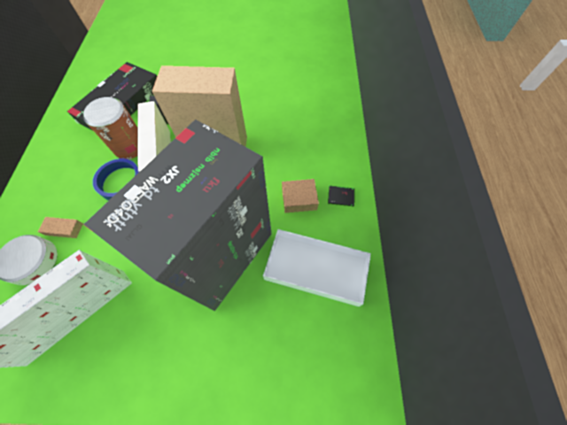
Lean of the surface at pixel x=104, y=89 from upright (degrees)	90
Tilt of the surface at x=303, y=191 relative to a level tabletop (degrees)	0
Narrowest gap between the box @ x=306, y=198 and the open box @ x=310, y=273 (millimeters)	48
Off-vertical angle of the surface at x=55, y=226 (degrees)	90
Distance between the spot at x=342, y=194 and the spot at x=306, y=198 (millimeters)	80
